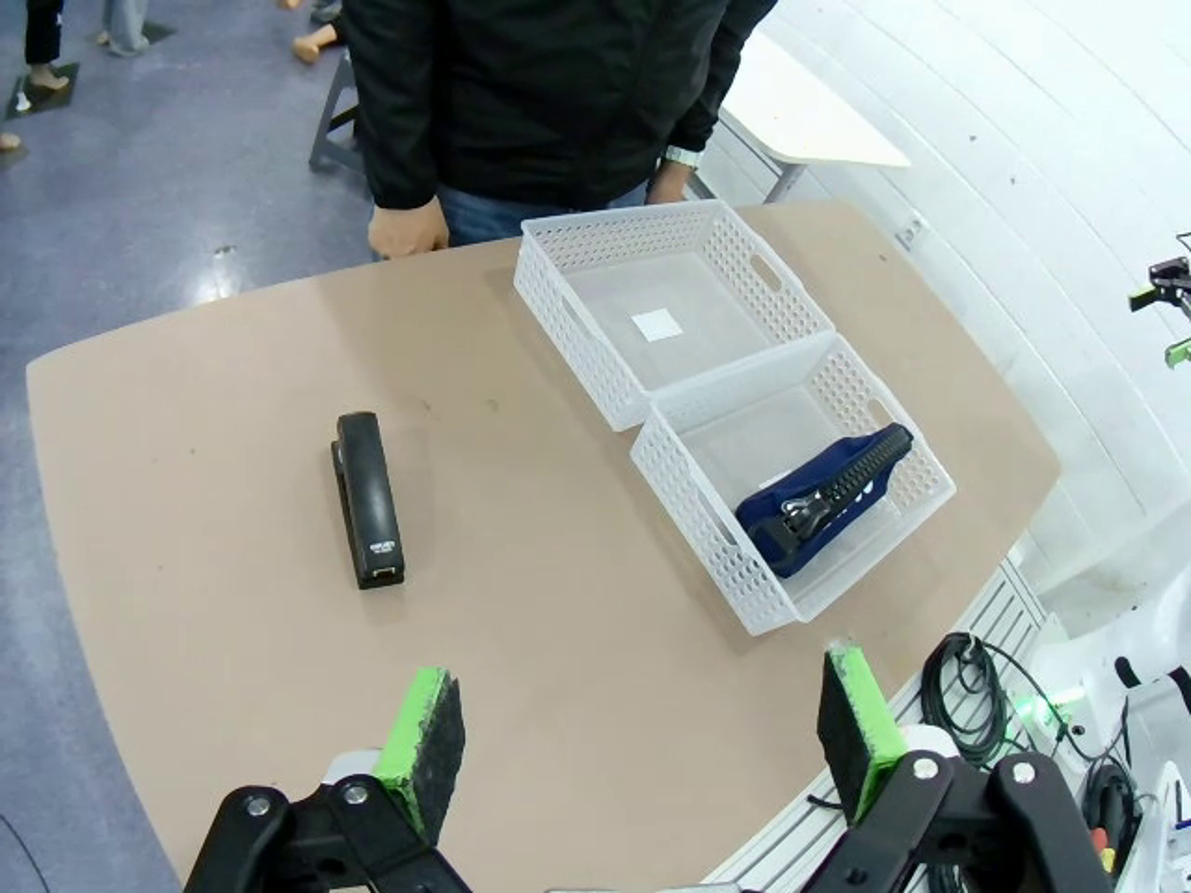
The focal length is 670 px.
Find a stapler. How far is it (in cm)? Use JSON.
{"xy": [367, 499], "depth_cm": 42.0}
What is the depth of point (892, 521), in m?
0.668
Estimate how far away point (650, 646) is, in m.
0.501
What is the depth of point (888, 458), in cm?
58.2
